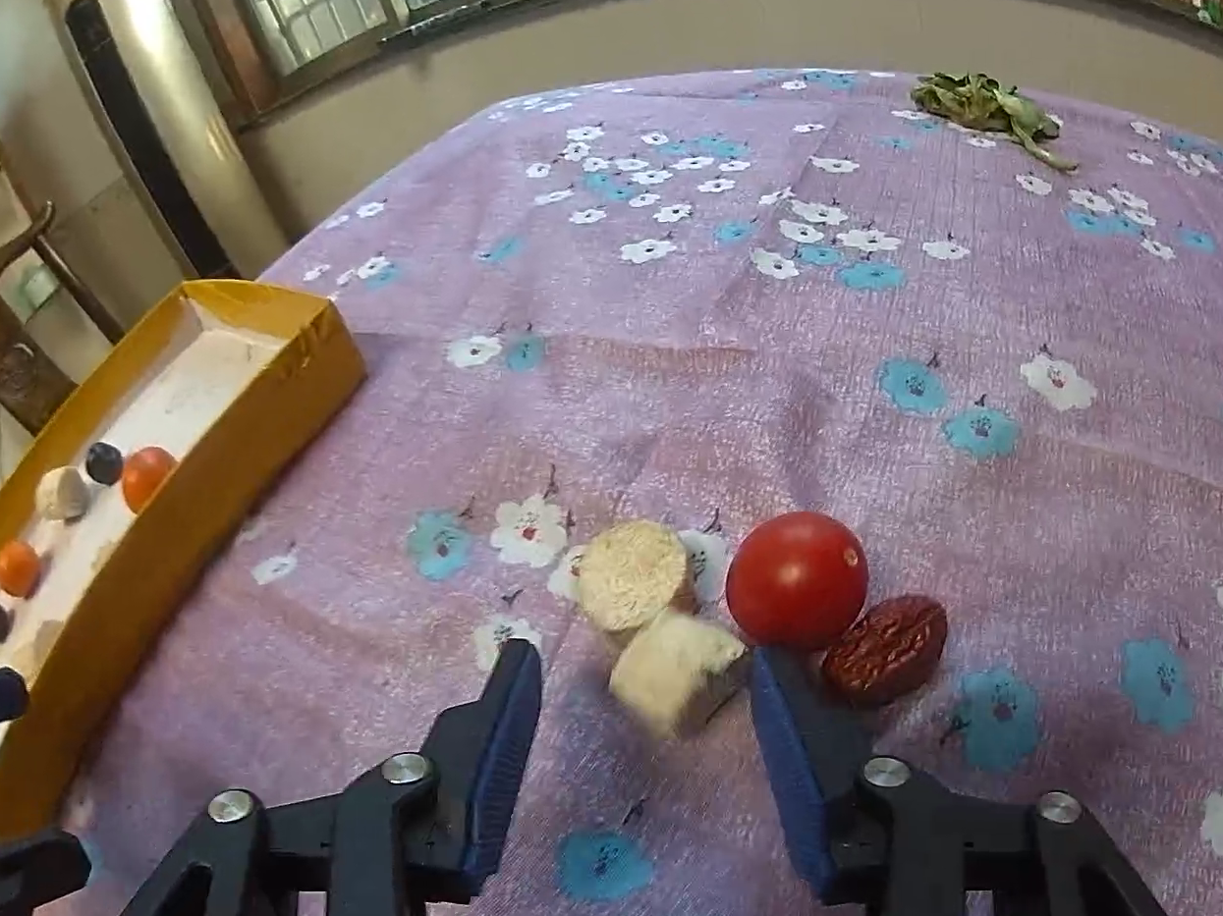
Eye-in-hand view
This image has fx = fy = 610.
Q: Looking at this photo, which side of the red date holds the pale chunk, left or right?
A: Left.
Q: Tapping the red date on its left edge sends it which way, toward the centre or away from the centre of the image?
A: Away from the centre.
